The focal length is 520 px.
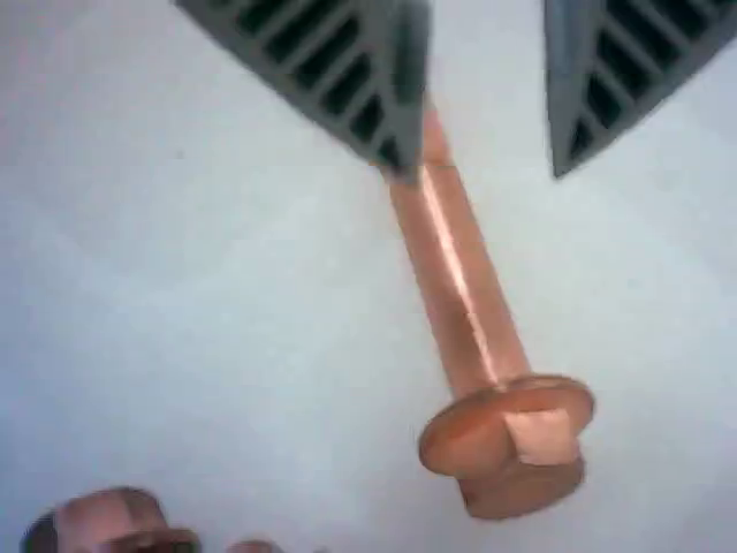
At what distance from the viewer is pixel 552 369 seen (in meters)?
0.176

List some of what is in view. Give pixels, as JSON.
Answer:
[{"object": "copper bolt", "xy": [468, 300]}]
